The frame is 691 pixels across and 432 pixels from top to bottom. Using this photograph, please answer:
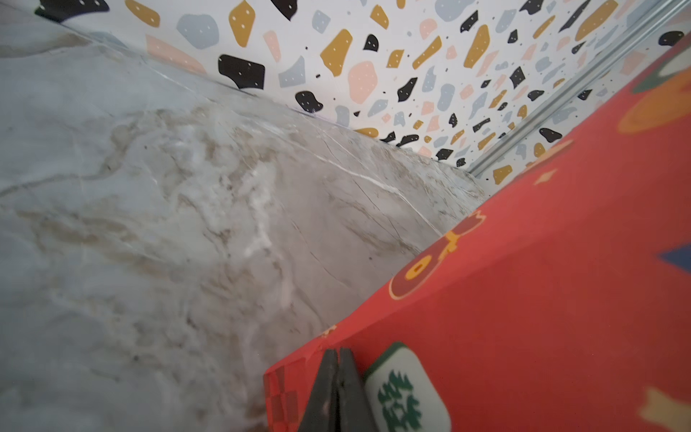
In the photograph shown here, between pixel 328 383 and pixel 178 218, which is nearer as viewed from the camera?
pixel 328 383

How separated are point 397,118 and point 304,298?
395 millimetres

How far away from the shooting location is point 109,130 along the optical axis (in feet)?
0.561

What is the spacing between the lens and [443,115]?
0.500m

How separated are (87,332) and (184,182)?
103mm

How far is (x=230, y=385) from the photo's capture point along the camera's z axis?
0.436 ft

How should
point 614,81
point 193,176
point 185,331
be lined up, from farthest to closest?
point 614,81 > point 193,176 > point 185,331

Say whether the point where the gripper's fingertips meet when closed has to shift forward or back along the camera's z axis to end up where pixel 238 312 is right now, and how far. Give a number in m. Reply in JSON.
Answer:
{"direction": "forward", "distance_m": 0.059}

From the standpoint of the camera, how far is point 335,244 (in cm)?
23.4

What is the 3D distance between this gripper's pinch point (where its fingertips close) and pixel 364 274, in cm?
13.9

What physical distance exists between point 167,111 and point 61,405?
197 mm

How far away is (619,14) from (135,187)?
788mm

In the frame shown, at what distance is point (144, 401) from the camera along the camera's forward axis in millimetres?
112

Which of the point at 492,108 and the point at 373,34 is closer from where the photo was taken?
the point at 373,34

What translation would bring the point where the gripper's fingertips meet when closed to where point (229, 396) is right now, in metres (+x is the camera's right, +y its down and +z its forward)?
(-0.060, 0.036, 0.034)

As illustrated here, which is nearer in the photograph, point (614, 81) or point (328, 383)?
point (328, 383)

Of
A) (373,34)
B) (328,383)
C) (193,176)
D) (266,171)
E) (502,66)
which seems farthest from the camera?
(502,66)

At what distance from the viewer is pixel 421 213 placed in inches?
14.57

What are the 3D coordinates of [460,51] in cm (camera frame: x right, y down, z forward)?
(19.4, -26.7, 39.5)

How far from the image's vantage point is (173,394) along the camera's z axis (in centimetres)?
11.8

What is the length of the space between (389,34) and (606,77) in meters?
0.550

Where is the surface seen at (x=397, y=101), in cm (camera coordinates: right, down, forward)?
(10.1, -20.8, 43.4)

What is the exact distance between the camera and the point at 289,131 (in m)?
0.291

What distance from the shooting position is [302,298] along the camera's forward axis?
0.604 feet

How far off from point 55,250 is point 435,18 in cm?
45.3

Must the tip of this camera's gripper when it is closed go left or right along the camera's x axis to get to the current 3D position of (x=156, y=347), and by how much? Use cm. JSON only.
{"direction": "left", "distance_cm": 9.5}

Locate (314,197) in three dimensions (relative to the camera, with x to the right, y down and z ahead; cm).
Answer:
(-2.8, -2.7, 25.4)
